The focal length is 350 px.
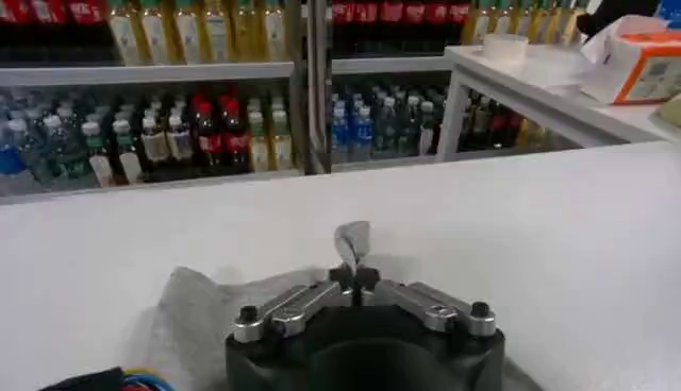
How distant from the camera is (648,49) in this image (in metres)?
0.509

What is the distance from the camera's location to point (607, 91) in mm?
571

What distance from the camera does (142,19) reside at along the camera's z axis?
83.7cm
